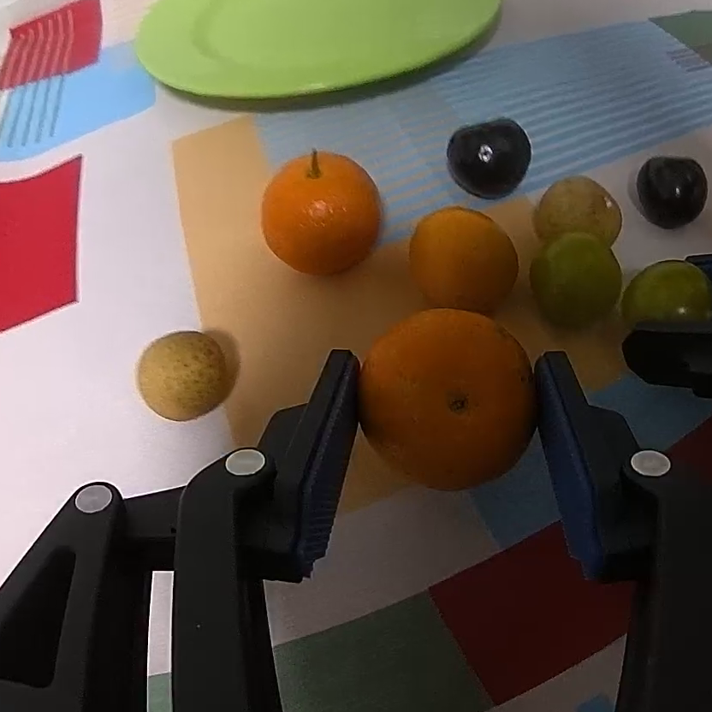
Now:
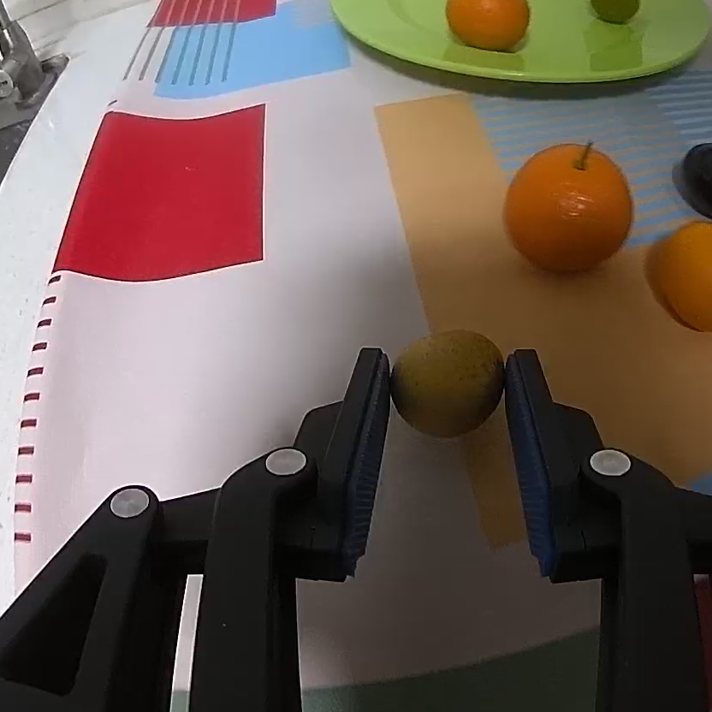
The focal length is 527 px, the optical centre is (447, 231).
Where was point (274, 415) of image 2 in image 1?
[97, 439]
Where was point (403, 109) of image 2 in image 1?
[195, 140]
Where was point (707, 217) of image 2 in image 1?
[475, 199]
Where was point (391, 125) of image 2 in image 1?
[184, 157]
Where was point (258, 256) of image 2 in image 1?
[74, 298]
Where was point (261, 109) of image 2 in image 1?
[79, 160]
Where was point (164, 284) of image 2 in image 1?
[5, 335]
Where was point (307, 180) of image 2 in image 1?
[112, 221]
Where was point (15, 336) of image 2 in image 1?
out of view
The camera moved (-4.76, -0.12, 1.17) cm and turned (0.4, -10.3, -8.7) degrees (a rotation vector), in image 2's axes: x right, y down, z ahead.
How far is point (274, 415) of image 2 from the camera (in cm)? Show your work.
Same point in image 1: (97, 439)
Lens distortion: too large to triangulate
Estimated depth ≈ 13.6 cm
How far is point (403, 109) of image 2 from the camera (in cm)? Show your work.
Same point in image 1: (195, 140)
Lens distortion: too large to triangulate
Estimated depth ≈ 22.5 cm
